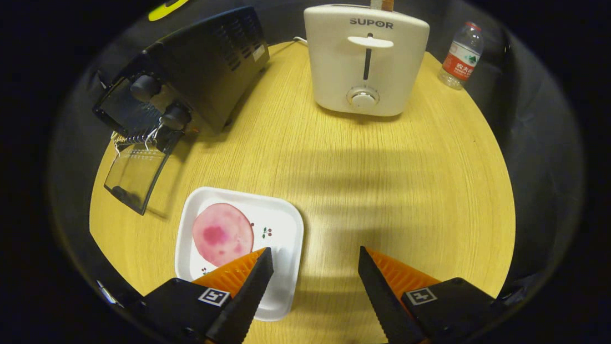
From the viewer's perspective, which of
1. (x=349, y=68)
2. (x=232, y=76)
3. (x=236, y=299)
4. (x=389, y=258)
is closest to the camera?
(x=236, y=299)

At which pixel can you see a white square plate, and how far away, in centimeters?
[278,230], 17.7 centimeters

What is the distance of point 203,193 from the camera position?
7.85 inches

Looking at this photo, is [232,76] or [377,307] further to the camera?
[232,76]

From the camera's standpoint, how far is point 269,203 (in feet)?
0.600

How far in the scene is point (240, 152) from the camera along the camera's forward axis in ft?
0.771

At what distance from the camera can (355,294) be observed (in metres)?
0.132

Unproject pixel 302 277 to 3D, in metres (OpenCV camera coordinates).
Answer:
(-0.005, 0.118, 0.151)

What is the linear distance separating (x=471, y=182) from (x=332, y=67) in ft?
0.760

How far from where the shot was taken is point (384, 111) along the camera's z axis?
201 millimetres

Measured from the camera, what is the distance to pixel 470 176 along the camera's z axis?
0.164 meters

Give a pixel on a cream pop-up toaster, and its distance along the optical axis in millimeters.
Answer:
(367,58), 136 millimeters

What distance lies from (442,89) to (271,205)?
0.392 meters

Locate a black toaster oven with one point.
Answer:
(203,63)

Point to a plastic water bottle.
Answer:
(461,56)

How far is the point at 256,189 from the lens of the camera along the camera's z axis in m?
0.205

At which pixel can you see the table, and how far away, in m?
[403, 186], 0.179 m

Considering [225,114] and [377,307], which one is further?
[225,114]

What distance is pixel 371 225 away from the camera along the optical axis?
16.5 cm

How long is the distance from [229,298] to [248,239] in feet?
0.365

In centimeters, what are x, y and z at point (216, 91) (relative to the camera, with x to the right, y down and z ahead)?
(-11.8, -12.1, 19.6)

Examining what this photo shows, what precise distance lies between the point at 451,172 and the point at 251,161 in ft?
0.835
